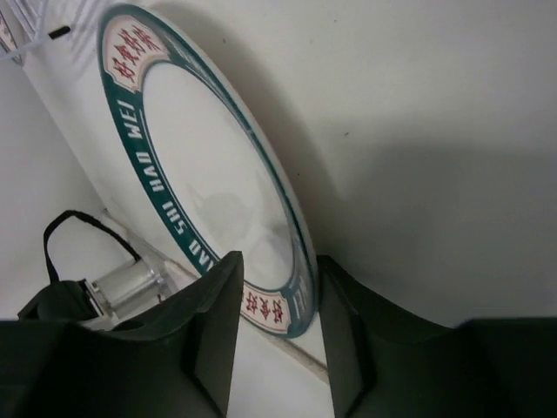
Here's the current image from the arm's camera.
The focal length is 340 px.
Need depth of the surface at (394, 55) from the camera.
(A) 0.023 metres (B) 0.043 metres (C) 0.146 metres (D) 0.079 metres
D
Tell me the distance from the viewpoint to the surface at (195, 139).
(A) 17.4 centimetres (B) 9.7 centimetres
A
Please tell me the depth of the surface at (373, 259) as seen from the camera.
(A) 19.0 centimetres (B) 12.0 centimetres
B
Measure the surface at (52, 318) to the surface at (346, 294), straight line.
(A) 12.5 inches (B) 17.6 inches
B
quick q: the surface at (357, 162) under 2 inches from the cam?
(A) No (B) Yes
A
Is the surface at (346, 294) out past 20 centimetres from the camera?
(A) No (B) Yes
A
